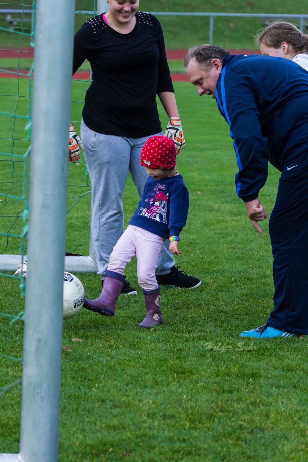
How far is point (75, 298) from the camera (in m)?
7.867
